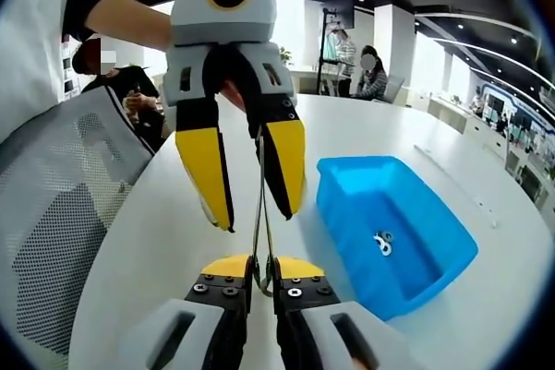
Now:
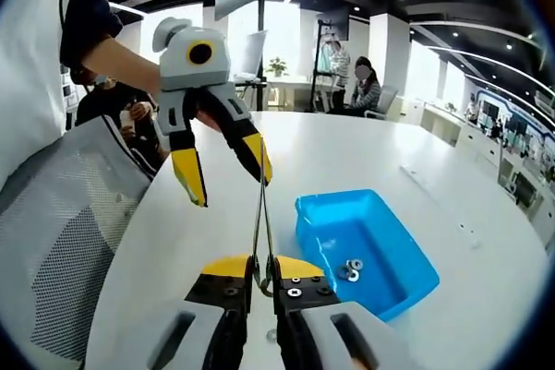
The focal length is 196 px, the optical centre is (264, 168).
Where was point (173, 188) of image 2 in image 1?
[175, 166]
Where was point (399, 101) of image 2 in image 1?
[405, 91]
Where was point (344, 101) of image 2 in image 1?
[350, 90]
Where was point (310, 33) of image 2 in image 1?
[315, 22]
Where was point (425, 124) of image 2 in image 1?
[432, 112]
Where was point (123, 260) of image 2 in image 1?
[115, 238]
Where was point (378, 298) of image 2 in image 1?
[413, 276]
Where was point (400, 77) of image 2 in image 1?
[405, 68]
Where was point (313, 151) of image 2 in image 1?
[326, 127]
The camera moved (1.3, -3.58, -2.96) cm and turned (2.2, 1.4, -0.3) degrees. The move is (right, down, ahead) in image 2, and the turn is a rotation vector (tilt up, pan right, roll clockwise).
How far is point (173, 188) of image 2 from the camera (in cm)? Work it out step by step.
Same point in image 1: (175, 166)
Lens distortion: too large to triangulate
Depth by eye ~ 31.5 cm
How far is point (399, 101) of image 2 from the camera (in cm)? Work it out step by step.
Same point in image 1: (405, 91)
Lens distortion: too large to triangulate
Depth by eye ~ 279.2 cm
